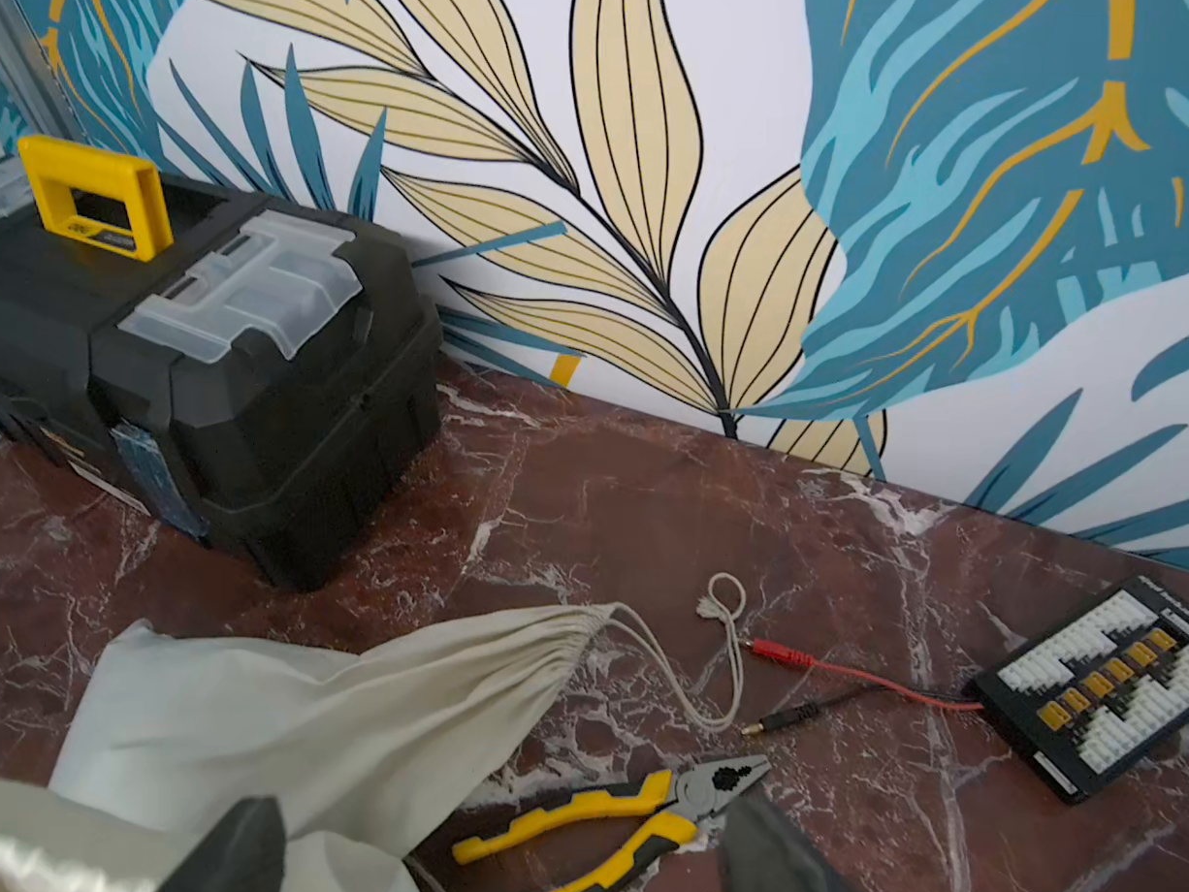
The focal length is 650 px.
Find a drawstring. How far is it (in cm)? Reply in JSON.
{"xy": [711, 607], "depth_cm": 43.3}
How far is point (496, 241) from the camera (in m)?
0.516
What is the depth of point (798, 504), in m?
0.480
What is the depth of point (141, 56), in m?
0.551
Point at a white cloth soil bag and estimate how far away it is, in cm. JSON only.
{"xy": [369, 737], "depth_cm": 30.1}
